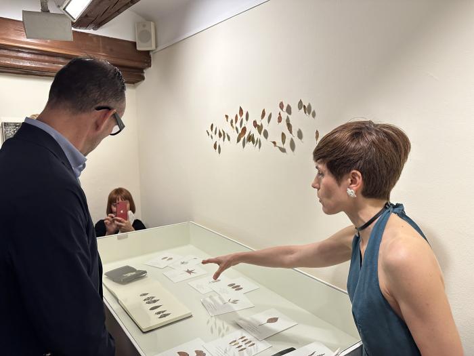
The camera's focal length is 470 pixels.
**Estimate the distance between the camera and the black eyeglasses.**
1.42 m.

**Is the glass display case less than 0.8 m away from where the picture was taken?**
No.

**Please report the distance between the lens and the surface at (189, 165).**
2.76 m.

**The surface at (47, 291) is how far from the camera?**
1.16 m.

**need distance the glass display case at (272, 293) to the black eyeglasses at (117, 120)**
1.00 m.

